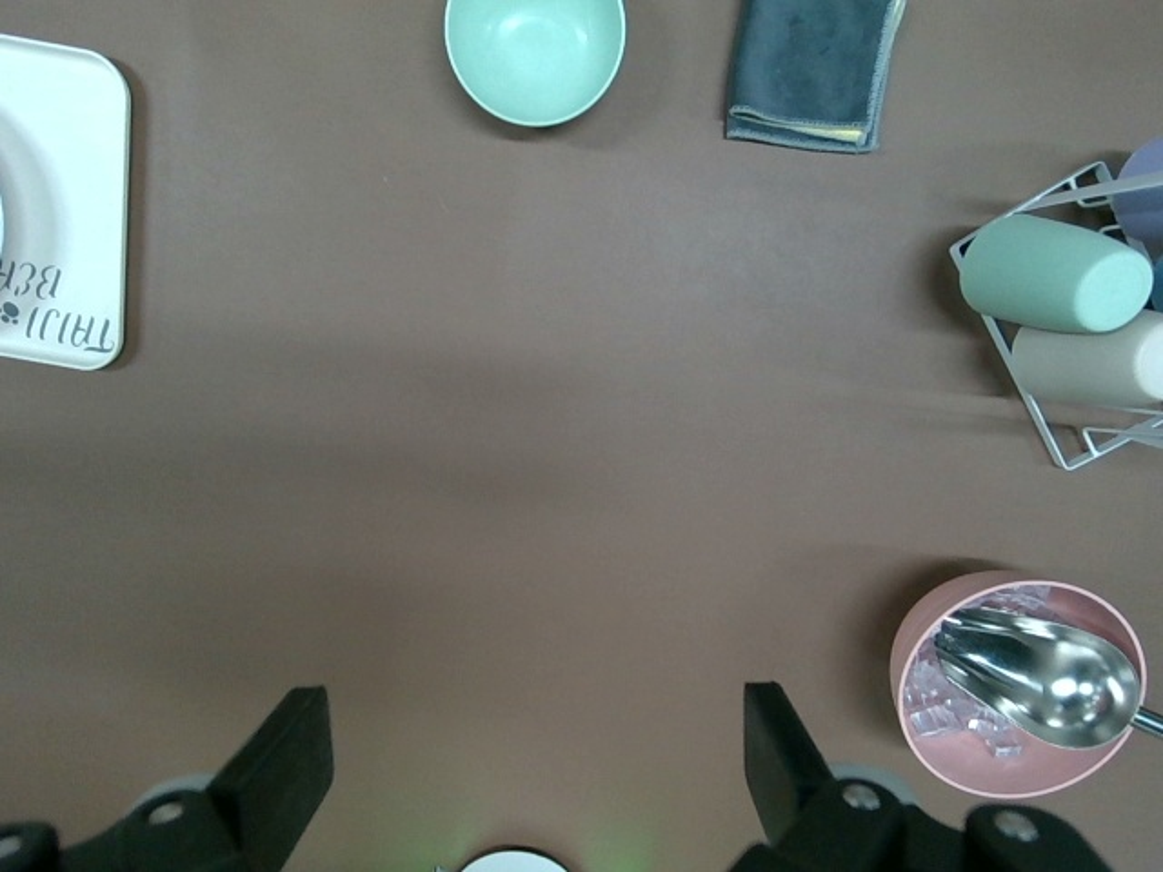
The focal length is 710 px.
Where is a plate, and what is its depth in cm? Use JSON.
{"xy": [62, 99], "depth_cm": 58.5}
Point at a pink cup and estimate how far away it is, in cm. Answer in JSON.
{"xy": [1047, 767], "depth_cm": 60.0}
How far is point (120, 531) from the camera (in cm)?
66.8
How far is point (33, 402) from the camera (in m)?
0.64
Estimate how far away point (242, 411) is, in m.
0.64
